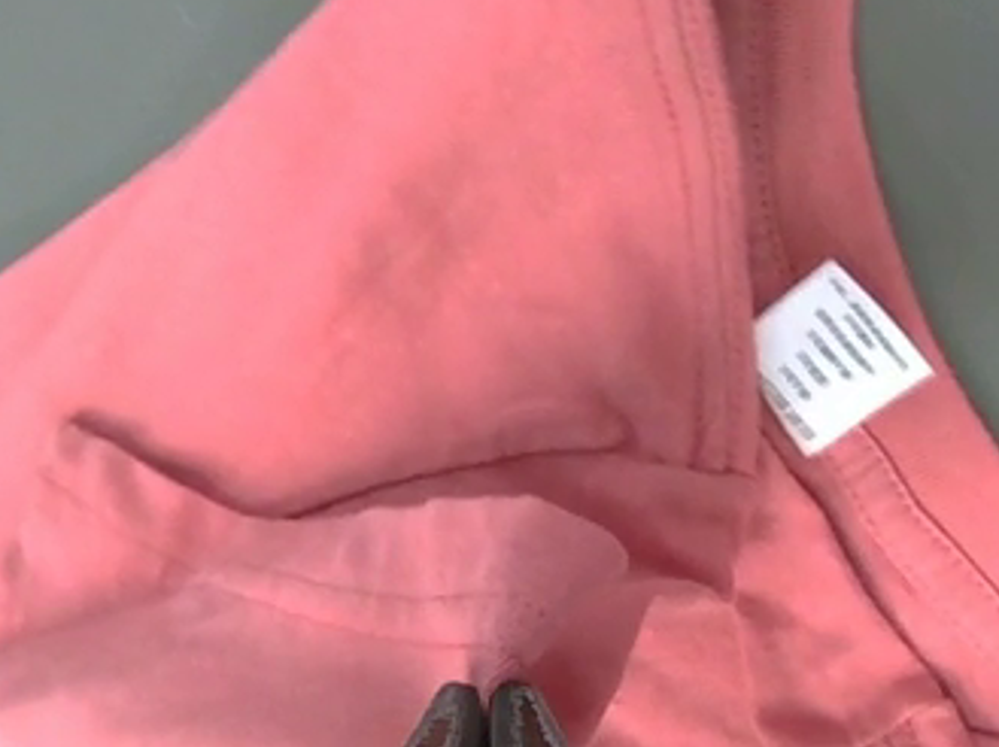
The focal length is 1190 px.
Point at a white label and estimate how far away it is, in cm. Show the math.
Pixel: (842, 356)
Endpoints: (784, 295), (871, 416)
Size in the image = √((871 - 784)² + (416 - 295)²) = 149 px
Physical size ≈ 2.6 cm
Distance from the camera = focal length × physical size / size in the image = 1190 × 2.6 / 149 = 20.8 cm
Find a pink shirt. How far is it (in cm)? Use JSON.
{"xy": [335, 414], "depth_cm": 24.3}
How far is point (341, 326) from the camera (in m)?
0.237
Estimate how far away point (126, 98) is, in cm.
27.4
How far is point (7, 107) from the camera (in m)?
0.289
